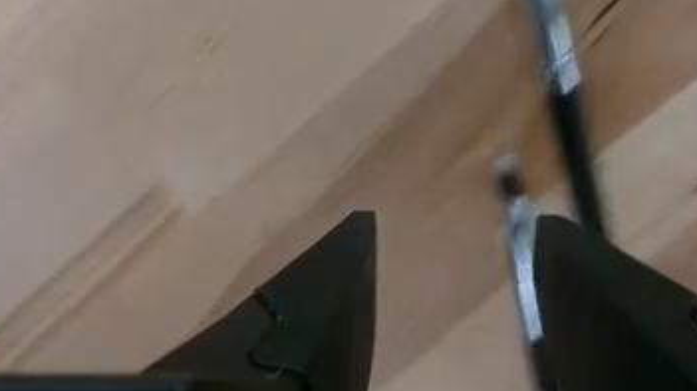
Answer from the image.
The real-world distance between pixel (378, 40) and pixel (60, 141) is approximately 0.07 meters.
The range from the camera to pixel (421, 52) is 0.13 meters.
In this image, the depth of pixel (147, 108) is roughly 0.14 meters.
